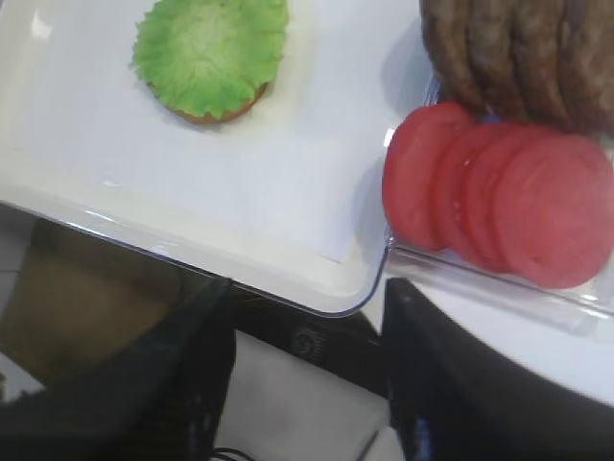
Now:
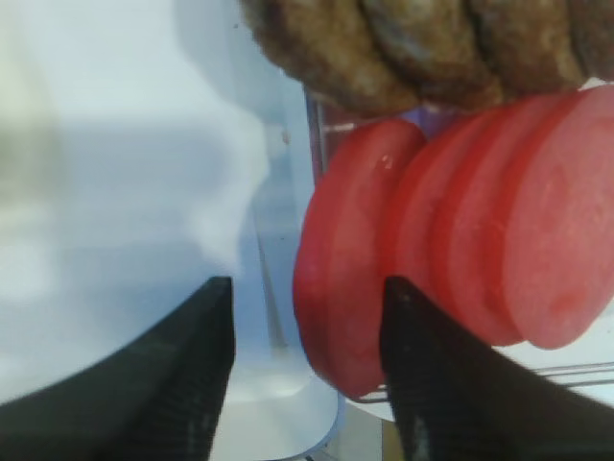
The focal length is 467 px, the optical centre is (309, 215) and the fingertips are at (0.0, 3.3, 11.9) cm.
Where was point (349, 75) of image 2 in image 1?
[453, 62]
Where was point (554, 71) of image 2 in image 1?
[546, 95]
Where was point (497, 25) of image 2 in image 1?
[522, 62]
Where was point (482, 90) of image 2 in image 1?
[512, 100]
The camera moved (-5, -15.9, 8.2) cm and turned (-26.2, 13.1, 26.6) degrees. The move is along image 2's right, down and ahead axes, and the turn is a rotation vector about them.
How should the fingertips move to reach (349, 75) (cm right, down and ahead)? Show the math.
Match in image 1: (453, 62)
Lens distortion: small
With the camera's turn undone = (453, 62) rotated by (26.2, -13.1, -26.6) degrees = (205, -268)
Parallax in y = -268 - 75 = -343 px
Pixels from centre = -268 - 215 = -483 px
Depth = (focal length * move down - pixels from centre * move ahead) / parallax = (467 * (-15.9) - (-483) * 8.2) / (-343) = (-7425.3 - (-3960.6)) / (-343) = -3464.7 / (-343) = 10.1 cm
Right of the camera = (x - centre x) * depth / focal length = (349 - 309) * 10.1 / 467 = 0.9 cm
Down from the camera = (y - centre y) * depth / focal length = (75 - 215) * 10.1 / 467 = -3.0 cm
From the fingertips = (right, down, depth) - fingertips = (0.9, -3.0, 10.1) - (0.0, 3.3, 11.9) = (0.9, -6.3, -1.8) cm
Would closing now pinch that exact spot? no
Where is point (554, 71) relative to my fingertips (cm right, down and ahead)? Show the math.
Match in image 1: (546, 95)
Lens distortion: small
With the camera's turn undone = (546, 95) rotated by (26.2, -13.1, -26.6) degrees = (328, -258)
Parallax in y = -258 - 71 = -329 px
Pixels from centre = -258 - 215 = -473 px
Depth = (focal length * move down - pixels from centre * move ahead) / parallax = (467 * (-15.9) - (-473) * 8.2) / (-329) = (-7425.3 - (-3878.6)) / (-329) = -3546.7 / (-329) = 10.8 cm
Right of the camera = (x - centre x) * depth / focal length = (554 - 309) * 10.8 / 467 = 5.7 cm
Down from the camera = (y - centre y) * depth / focal length = (71 - 215) * 10.8 / 467 = -3.3 cm
From the fingertips = (right, down, depth) - fingertips = (5.7, -3.3, 10.8) - (0.0, 3.3, 11.9) = (5.7, -6.6, -1.1) cm
Would closing now pinch that exact spot? no
